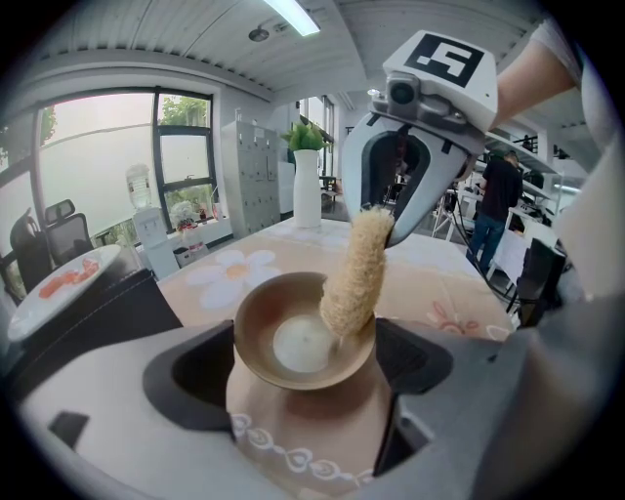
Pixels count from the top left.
### Checking: how far is the surface at (x=236, y=131) from the surface at (x=273, y=128) in m?
1.52 m

### Depth of the surface at (x=273, y=128) minus depth of the surface at (x=255, y=192) in m?
0.47 m

### I want to know how far the surface at (x=417, y=252) is from the camera. [m]
0.32 m

### Where along the depth axis is the surface at (x=224, y=207), counting from the camera in m?
2.35 m

### Depth estimate for the surface at (x=236, y=131), please. [m]
1.63 m

### Range to the surface at (x=418, y=219) in m?
0.10 m

### How far away does the surface at (x=306, y=254) sit from the point where this was shot in m?
0.32 m

